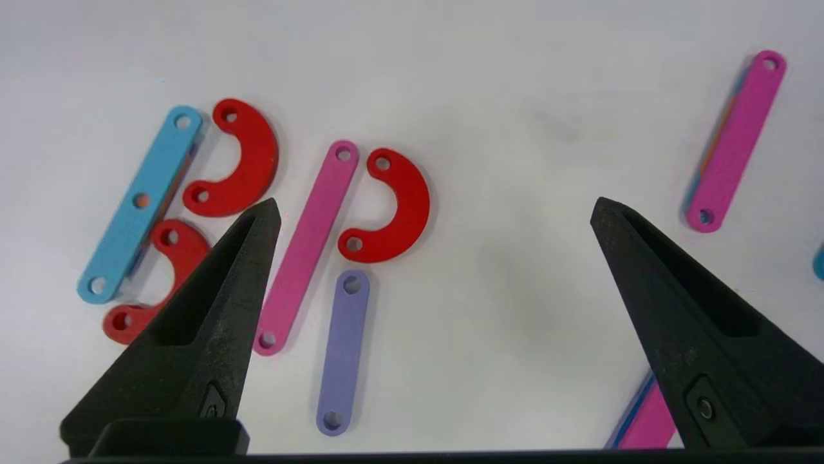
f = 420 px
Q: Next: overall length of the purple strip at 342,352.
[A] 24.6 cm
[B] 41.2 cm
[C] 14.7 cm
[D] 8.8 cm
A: D
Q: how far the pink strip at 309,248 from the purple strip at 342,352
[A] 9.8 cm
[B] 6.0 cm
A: B
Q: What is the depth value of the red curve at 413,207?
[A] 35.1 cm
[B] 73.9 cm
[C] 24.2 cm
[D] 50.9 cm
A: C
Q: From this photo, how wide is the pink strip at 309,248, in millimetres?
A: 19 mm.
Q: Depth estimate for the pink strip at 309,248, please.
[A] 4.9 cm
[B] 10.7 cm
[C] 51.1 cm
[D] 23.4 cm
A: D
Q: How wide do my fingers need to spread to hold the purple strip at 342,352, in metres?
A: 0.019 m.
